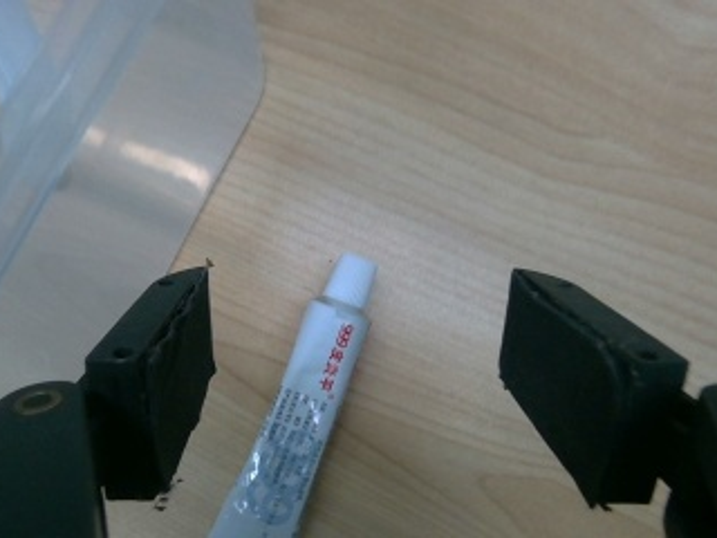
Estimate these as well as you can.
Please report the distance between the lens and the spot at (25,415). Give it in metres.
The spot at (25,415) sits about 0.059 m away.
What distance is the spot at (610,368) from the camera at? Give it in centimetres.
Approximately 7.3 cm.
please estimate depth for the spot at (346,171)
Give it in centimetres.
It's about 18.3 cm away.
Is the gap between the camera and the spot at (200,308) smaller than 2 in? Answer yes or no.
no
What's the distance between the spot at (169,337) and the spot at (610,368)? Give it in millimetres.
roughly 66 mm
